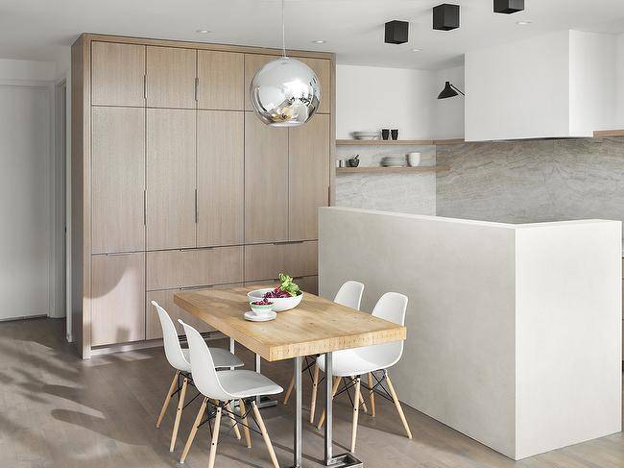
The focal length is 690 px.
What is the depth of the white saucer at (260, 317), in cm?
361.1
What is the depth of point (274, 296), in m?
3.873
